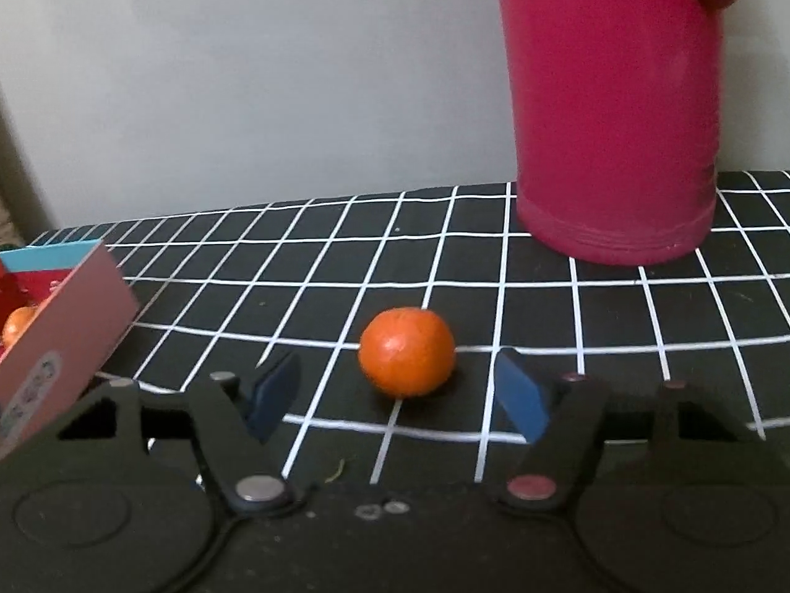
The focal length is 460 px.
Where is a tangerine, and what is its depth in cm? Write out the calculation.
Position in the image: (406, 347)
Edges: (358, 352), (455, 352)
Apparent size = 455 - 358 = 97 px
Actual size ≈ 3.9 cm
Depth = focal length · actual size / apparent size = 460 · 3.9 / 97 = 18.5 cm
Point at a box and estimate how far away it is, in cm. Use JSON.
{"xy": [86, 311], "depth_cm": 23.4}
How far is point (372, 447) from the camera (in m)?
0.173
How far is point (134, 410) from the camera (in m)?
0.073
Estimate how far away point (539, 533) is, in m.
0.048
